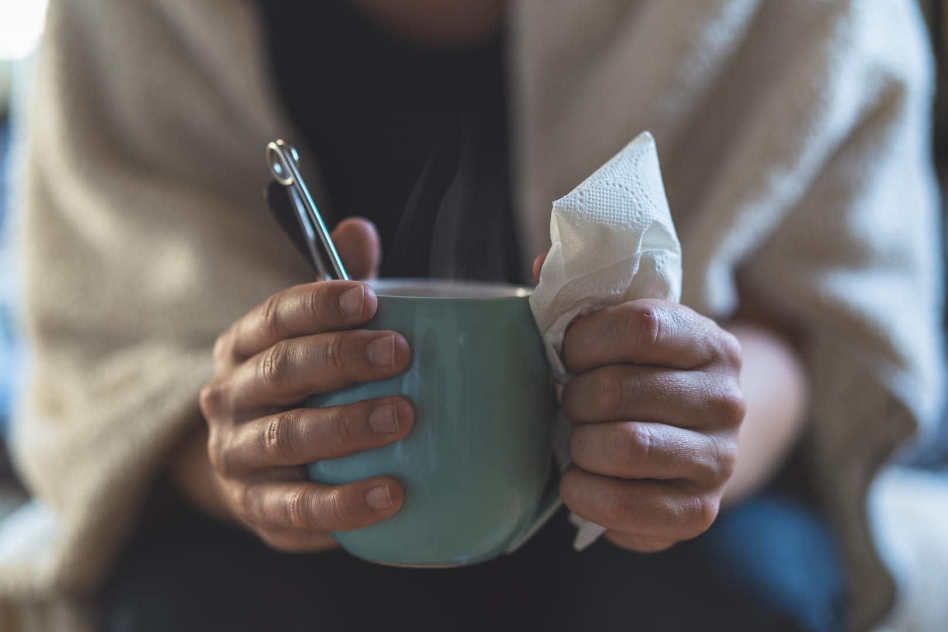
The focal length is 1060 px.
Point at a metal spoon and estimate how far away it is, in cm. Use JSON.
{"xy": [302, 213], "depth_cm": 36.5}
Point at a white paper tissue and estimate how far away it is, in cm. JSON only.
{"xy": [607, 260], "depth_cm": 34.3}
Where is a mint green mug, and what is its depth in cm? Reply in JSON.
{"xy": [457, 427], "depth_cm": 34.9}
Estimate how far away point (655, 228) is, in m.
0.351
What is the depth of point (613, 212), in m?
0.338
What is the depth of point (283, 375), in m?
0.353
